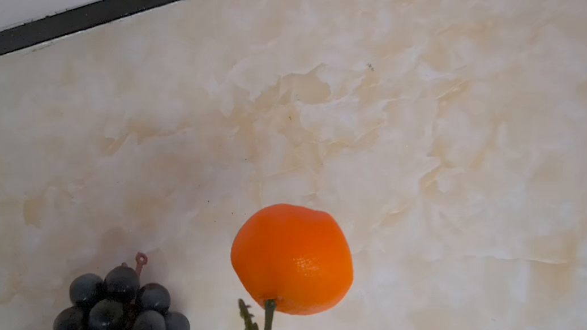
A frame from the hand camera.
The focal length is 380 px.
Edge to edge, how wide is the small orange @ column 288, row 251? 40 mm
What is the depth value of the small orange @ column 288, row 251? 122 mm
